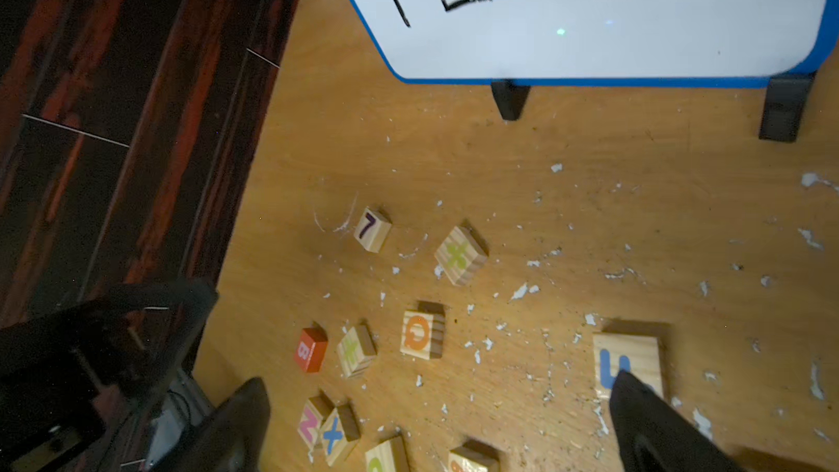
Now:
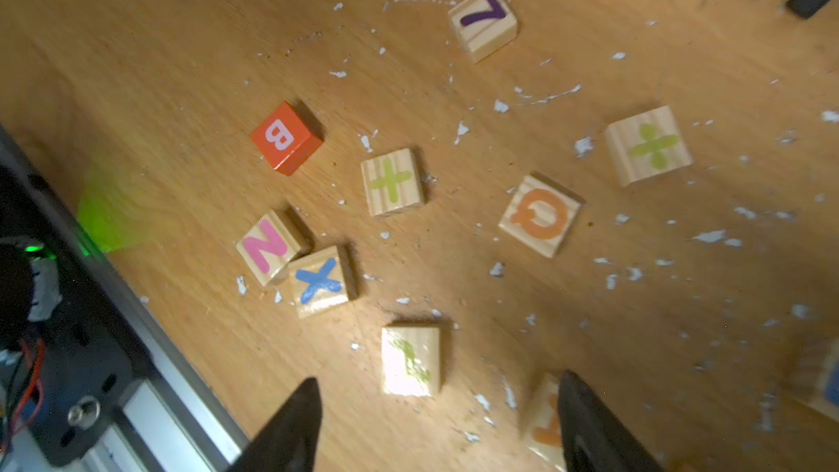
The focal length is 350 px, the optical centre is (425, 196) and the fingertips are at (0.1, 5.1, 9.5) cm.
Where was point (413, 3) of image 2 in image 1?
[347, 234]
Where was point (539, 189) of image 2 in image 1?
[412, 316]
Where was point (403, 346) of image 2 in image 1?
[375, 462]
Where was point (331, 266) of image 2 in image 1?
[336, 422]
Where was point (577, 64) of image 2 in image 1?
[423, 221]
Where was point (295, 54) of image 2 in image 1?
[308, 295]
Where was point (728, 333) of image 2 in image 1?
[554, 361]
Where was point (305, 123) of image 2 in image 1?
[312, 337]
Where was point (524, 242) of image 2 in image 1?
[416, 356]
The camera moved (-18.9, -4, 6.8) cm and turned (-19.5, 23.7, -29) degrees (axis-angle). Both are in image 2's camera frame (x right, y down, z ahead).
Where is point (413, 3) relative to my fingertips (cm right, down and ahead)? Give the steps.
In image 1: (347, 234)
Lens distortion: small
Without the rotation = (347, 234) rotated by (19.5, -23.7, 29) degrees = (188, 13)
Parallax in x = 188 − 413 = -225 px
Pixels from centre = 188 − 425 = -237 px
Depth = (focal length × move right − pixels from centre × move ahead) ÷ parallax = (350 × (-18.9) − (-237) × 6.8) ÷ (-225) = (-6615 − (-1611.6)) ÷ (-225) = -5003.4 ÷ (-225) = 22.2 cm
Right of the camera ≈ -0.7 cm
Down from the camera ≈ -11.4 cm
From the fingertips = (right, down, depth) − fingertips = (-0.7, -11.4, 22.2) − (0.1, 5.1, 9.5) = (-0.8, -16.5, 12.7) cm
Is that point where the fingertips would close? no
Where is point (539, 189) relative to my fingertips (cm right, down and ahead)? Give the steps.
In image 1: (412, 316)
Lens distortion: small
Without the rotation = (412, 316) rotated by (19.5, -23.7, 29) degrees = (232, 141)
Parallax in x = 232 − 539 = -307 px
Pixels from centre = 232 − 425 = -193 px
Depth = (focal length × move right − pixels from centre × move ahead) ÷ parallax = (350 × (-18.9) − (-193) × 6.8) ÷ (-307) = (-6615 − (-1312.4)) ÷ (-307) = -5302.6 ÷ (-307) = 17.3 cm
Right of the camera = (x − centre x) × depth ÷ focal length = (539 − 425) × 17.3 ÷ 350 = 5.6 cm
Down from the camera = (y − centre y) × depth ÷ focal length = (189 − 196) × 17.3 ÷ 350 = -0.3 cm
From the fingertips = (right, down, depth) − fingertips = (5.6, -0.3, 17.3) − (0.1, 5.1, 9.5) = (5.5, -5.4, 7.8) cm
Is that point where the fingertips would close? no
